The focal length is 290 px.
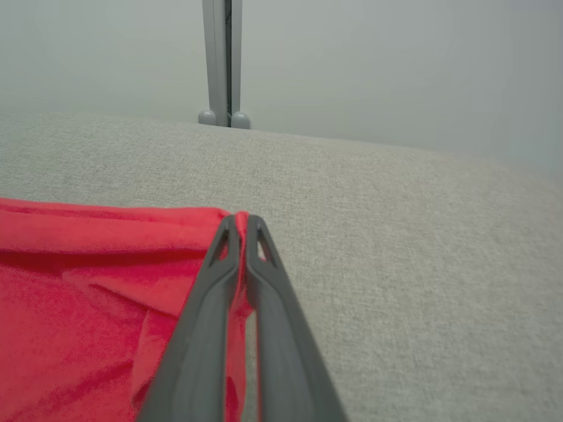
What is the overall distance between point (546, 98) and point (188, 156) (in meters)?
0.612

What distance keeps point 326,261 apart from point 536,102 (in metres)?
0.577

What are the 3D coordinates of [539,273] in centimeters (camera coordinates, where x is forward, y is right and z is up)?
(19.8, 16.6, -4.0)

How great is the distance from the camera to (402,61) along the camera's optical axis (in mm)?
495

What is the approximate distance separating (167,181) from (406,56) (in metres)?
0.464

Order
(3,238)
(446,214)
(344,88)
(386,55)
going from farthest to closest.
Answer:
1. (344,88)
2. (386,55)
3. (446,214)
4. (3,238)

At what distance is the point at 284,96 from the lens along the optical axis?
553mm

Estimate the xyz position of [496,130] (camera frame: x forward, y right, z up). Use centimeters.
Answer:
(56.3, 39.5, 14.9)

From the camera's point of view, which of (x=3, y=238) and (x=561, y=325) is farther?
(x=561, y=325)

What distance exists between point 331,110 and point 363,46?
0.119 meters

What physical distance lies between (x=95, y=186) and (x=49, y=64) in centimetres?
55.5

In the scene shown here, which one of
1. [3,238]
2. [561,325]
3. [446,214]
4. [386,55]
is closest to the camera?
[3,238]

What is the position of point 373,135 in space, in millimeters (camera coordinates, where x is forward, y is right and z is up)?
(593, 182, 152)

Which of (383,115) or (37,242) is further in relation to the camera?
(383,115)

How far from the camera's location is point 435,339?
0.154 meters

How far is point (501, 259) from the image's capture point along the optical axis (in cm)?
20.2

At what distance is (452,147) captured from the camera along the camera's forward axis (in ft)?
1.948

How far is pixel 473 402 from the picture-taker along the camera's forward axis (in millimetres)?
134

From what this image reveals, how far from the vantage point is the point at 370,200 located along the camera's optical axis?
230mm

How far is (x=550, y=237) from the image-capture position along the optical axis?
8.94 inches

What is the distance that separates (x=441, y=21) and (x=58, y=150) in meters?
0.548

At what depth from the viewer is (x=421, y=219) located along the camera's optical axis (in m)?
0.220

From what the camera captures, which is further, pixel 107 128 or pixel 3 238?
pixel 107 128
